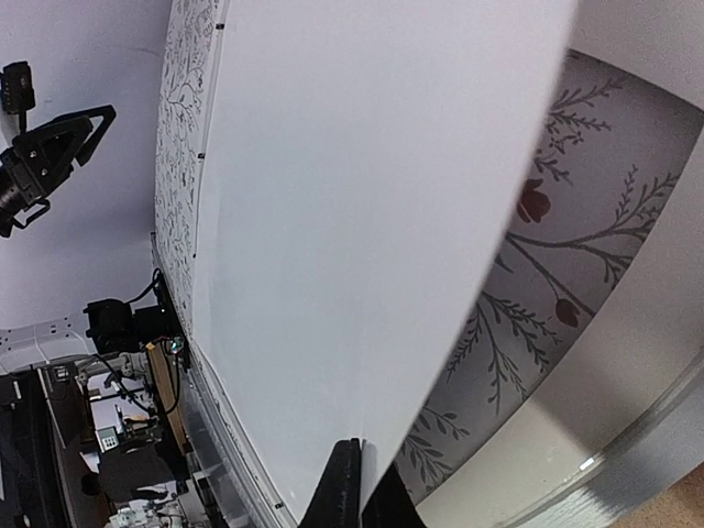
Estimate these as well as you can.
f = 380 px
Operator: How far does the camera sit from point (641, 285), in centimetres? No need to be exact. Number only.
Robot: 7
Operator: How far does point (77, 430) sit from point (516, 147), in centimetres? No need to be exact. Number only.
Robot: 137
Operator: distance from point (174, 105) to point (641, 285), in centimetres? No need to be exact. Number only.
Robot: 51
